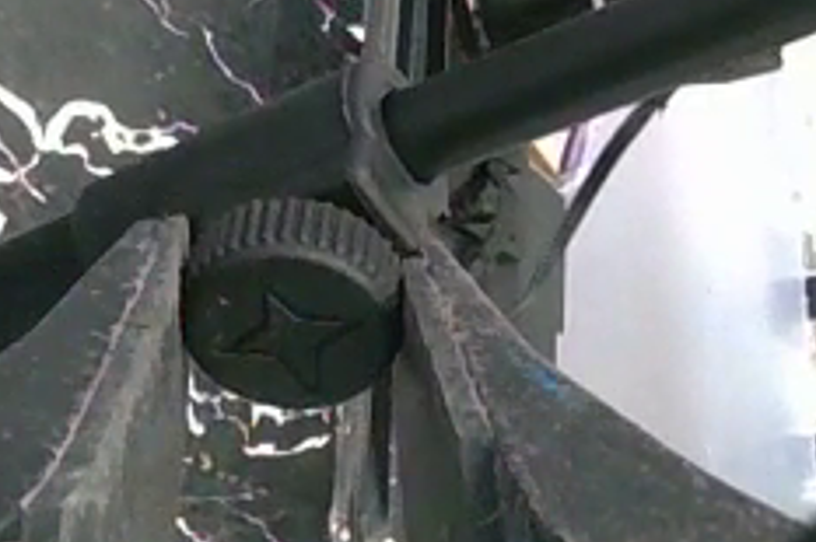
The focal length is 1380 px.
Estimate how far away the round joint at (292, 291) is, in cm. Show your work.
True span ≈ 2.0 cm
Edges: (286, 403), (297, 200)
Span in the image = √((297 - 286)² + (403 - 200)²) = 203 px
Depth = focal length × true span / span in the image = 1380 × 2.0 / 203 = 13.6 cm
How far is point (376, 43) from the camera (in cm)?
51.0
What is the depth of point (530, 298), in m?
0.559
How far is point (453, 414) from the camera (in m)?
0.093
